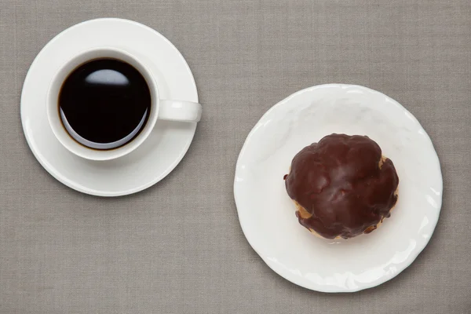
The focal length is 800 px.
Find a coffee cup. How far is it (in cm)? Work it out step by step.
Location: (108, 104)
Edge pixels: (45, 104), (201, 107)
Size in the image = √((201 - 45)² + (107 - 104)²) = 156 px
Real size ≈ 12.3 cm
Depth = focal length × real size / size in the image = 800 × 12.3 / 156 = 63.1 cm
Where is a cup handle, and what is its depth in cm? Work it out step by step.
Location: (179, 111)
Edge pixels: (158, 109), (200, 112)
Size in the image = √((200 - 158)² + (112 - 109)²) = 42 px
Real size ≈ 3.2 cm
Depth = focal length × real size / size in the image = 800 × 3.2 / 42 = 61.0 cm
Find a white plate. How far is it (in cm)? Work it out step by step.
Location: (279, 208)
Edge pixels: (311, 87), (361, 288)
Size in the image = √((361 - 311)² + (288 - 87)²) = 207 px
Real size ≈ 17.5 cm
Depth = focal length × real size / size in the image = 800 × 17.5 / 207 = 67.6 cm
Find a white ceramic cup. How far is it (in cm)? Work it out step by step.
Location: (154, 116)
Edge pixels: (45, 104), (201, 110)
Size in the image = √((201 - 45)² + (110 - 104)²) = 156 px
Real size ≈ 12.1 cm
Depth = focal length × real size / size in the image = 800 × 12.1 / 156 = 62.1 cm
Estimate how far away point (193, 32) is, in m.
0.70
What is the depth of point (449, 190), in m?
0.70
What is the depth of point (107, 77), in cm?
63.2
